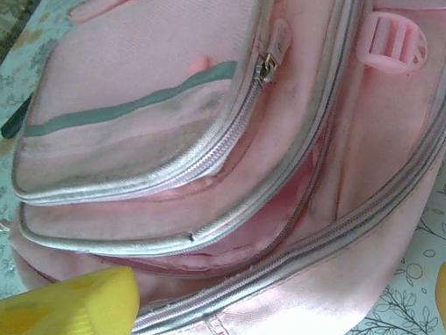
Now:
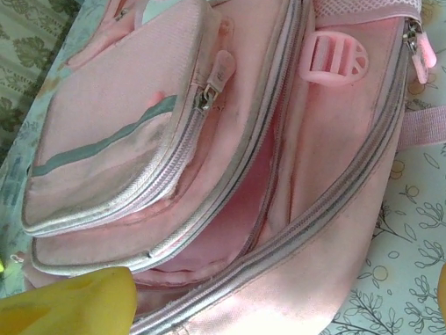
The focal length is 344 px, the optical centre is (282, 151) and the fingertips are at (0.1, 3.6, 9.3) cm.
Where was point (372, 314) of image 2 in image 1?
[405, 311]
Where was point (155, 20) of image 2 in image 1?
out of view
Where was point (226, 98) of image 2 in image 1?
[280, 72]
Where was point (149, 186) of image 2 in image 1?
[199, 161]
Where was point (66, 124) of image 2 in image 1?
[72, 81]
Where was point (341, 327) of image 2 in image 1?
[370, 323]
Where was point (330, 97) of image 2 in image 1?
[384, 84]
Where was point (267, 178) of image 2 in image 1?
[313, 163]
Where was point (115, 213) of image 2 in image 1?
[152, 187]
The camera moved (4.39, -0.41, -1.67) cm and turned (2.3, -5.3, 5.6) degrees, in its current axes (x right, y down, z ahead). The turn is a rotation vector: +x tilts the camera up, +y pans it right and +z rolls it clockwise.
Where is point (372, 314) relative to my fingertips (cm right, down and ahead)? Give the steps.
In image 1: (405, 311)
Lens distortion: small
Corrected for the turn = (405, 311) rotated by (-2.3, 5.3, -5.6) degrees = (462, 320)
Parallax in x = 462 − 372 = 90 px
Pixels from centre = 462 − 282 = 180 px
Depth = (focal length × move right − pixels from centre × move ahead) / parallax = (344 × 4.39 − 180 × (-1.67)) / 90 = (1510.16 − (-300.6)) / 90 = 1810.76 / 90 = 20.1 cm
Right of the camera = (x − centre x) × depth / focal length = (372 − 282) × 20.1 / 344 = 5.3 cm
Down from the camera = (y − centre y) × depth / focal length = (314 − 151) × 20.1 / 344 = 9.5 cm
From the fingertips = (right, down, depth) − fingertips = (5.3, 9.5, 20.1) − (0.1, 3.6, 9.3) = (5.2, 5.9, 10.8) cm
Is that point where the fingertips would close? no
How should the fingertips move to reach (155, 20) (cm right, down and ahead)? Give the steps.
In image 1: out of view, so can't triangulate
Estimated depth ≈ 23.8 cm
Right of the camera ≈ -8.9 cm
Down from the camera ≈ -9.2 cm
From the fingertips = (right, down, depth) − fingertips = (-8.9, -9.2, 23.8) − (0.1, 3.6, 9.3) = (-9.0, -12.8, 14.5) cm
Is that point where the fingertips would close? no
